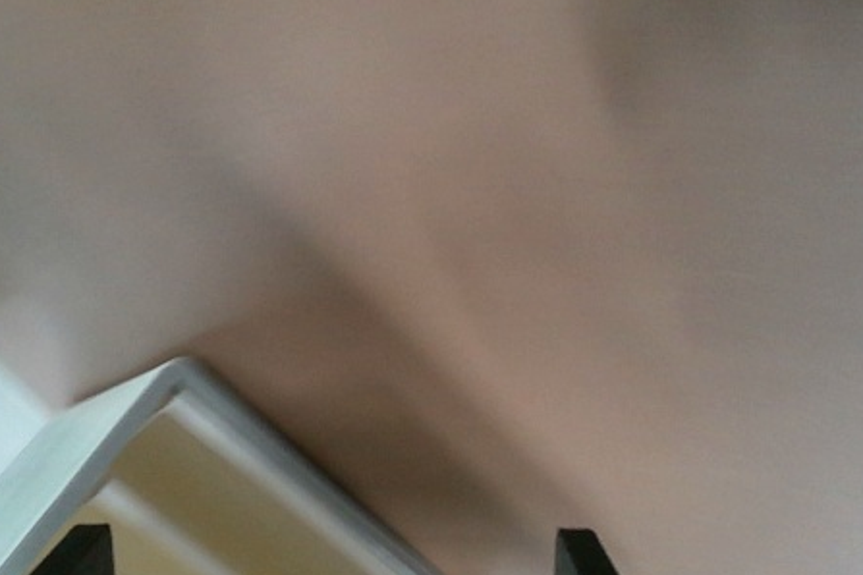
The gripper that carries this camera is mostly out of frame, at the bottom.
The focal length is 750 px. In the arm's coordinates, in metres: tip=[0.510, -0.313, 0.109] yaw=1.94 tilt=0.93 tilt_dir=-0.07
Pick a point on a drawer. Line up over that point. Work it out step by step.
Drawer: at (336, 558)
Where the gripper would land: (533, 230)
Offset right in the picture ≈ -0.088 m
Offset up in the picture ≈ -0.390 m
Picture right, in the arm's axes = (cos(yaw), sin(yaw)) = (cos(1.94), sin(1.94)) = (-0.361, 0.933)
Picture up, in the arm's axes = (-sin(yaw), cos(yaw)) = (-0.933, -0.361)
Move = offset right × picture right + offset up × picture up = -0.088 × (-0.361, 0.933) + (-0.390) × (-0.933, -0.361) = (0.396, 0.059) m
Goal = tip + move = (0.510, -0.313) + (0.396, 0.059) = (0.906, -0.254) m
Length of the move = √(0.396² + 0.059²) = 0.400 m
Lined up to begin with (within 0.02 m)? 0.400 ≥ 0.02, so no
